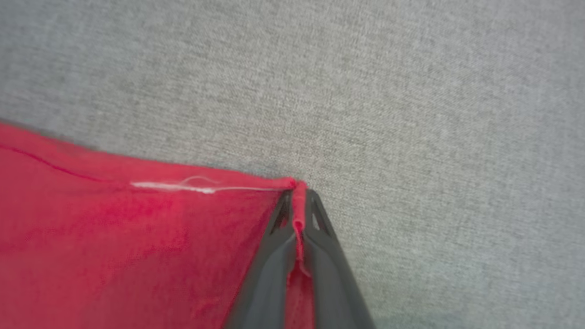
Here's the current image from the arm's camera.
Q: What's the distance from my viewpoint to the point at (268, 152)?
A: Estimated at 9.8 centimetres.
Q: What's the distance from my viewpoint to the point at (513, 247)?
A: Estimated at 11.1 centimetres.
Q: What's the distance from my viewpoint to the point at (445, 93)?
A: Estimated at 11.2 centimetres.
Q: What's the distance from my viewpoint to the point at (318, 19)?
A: Estimated at 10.7 centimetres.
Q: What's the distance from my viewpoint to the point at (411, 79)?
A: Estimated at 11.1 centimetres.
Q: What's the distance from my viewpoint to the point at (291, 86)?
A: Estimated at 10.2 centimetres.
